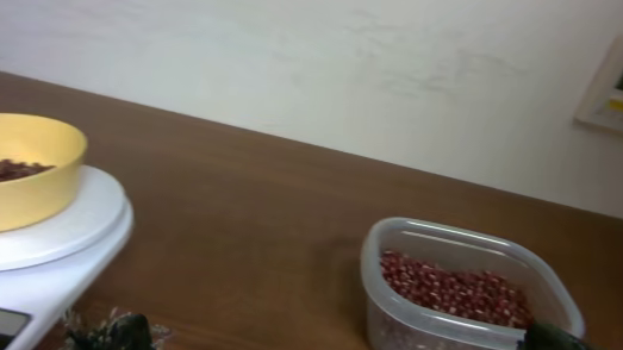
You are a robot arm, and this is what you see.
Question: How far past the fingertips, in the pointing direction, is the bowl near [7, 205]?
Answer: 15.0 cm

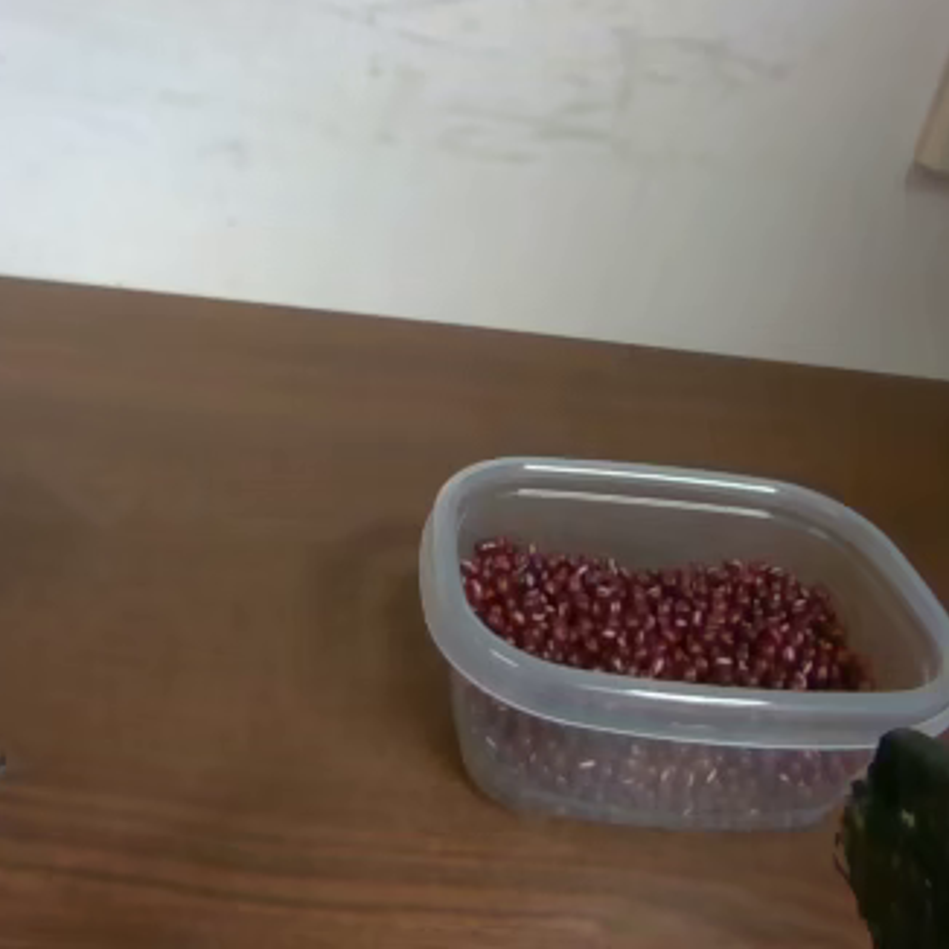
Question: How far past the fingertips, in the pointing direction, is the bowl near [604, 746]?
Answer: 13.1 cm

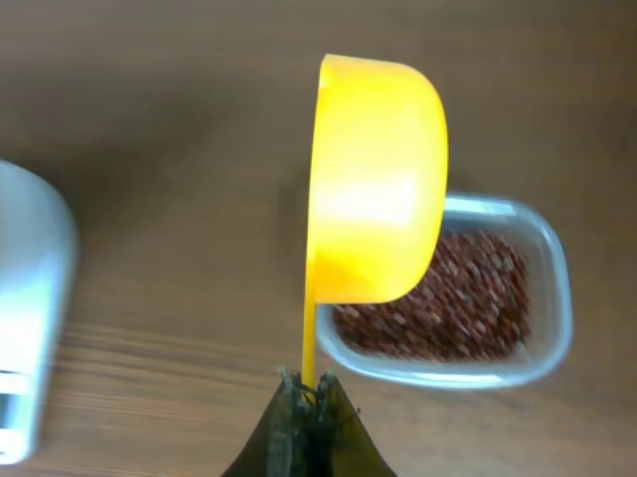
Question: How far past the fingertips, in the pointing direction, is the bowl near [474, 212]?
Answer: 19.6 cm

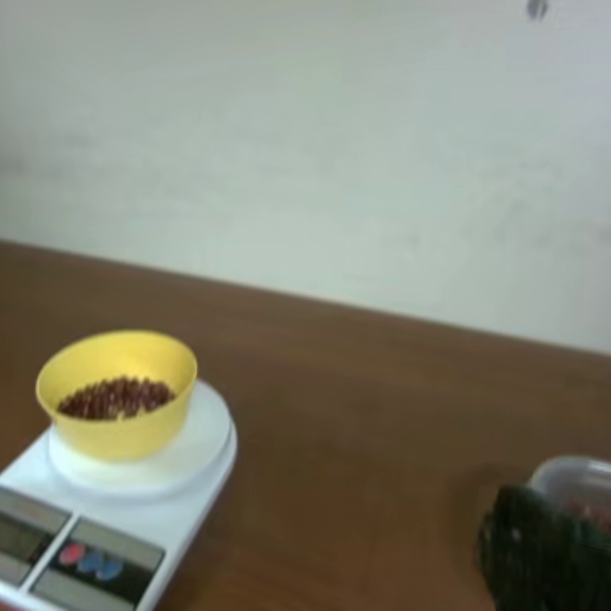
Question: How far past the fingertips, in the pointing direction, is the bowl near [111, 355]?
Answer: 33.2 cm

